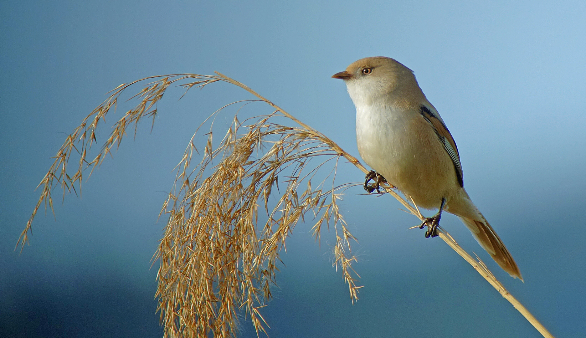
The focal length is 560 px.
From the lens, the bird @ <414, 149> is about 236 millimetres away.
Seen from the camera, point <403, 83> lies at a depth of 251 millimetres.
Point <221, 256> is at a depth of 207 millimetres.
